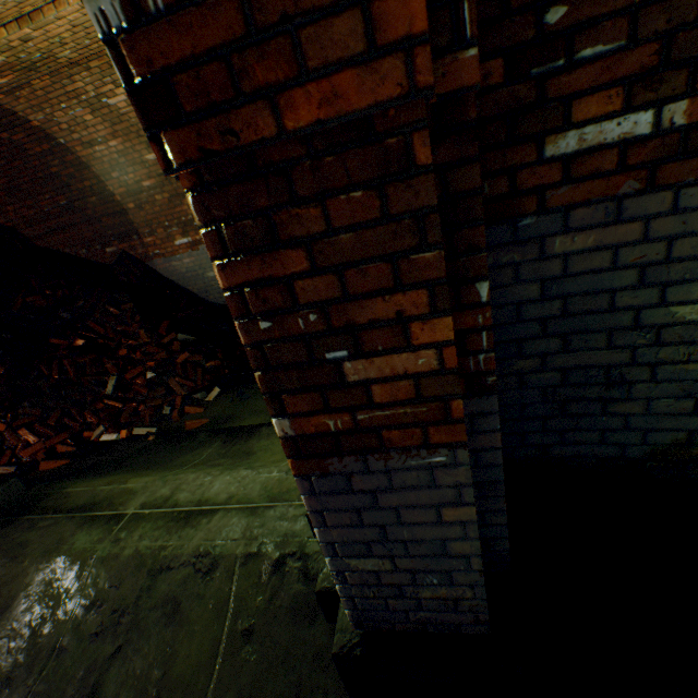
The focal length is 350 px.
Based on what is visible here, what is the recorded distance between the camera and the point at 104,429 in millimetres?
5508

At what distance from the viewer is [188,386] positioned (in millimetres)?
6184

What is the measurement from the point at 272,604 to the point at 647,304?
102 inches

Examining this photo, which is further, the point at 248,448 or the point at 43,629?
the point at 248,448

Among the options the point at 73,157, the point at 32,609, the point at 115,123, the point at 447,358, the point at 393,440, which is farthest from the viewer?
the point at 73,157

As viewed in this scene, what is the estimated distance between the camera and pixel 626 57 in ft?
3.74

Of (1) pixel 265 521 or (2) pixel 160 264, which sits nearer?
(1) pixel 265 521

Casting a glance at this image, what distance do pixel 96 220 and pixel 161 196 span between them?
1.60 meters

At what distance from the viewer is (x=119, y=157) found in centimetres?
596

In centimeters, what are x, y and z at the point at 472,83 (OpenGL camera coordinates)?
(34, 74, -97)

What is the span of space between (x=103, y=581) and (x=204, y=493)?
2.82 ft

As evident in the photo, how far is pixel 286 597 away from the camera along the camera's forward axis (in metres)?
2.20

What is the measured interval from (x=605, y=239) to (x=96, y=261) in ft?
29.1

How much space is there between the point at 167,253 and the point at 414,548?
746 cm

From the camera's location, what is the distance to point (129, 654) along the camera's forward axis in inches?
87.7

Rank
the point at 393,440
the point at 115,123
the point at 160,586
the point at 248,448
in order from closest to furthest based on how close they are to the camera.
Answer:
the point at 393,440, the point at 160,586, the point at 248,448, the point at 115,123

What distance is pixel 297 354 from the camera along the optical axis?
112 centimetres

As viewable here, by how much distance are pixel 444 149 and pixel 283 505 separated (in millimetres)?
2603

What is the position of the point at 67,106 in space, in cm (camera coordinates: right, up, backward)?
(-409, 352, -506)

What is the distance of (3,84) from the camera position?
4.30 m

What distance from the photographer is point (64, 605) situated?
2555 millimetres

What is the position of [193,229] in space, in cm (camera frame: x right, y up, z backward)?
(-302, 232, -679)

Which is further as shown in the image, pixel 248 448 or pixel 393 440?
pixel 248 448
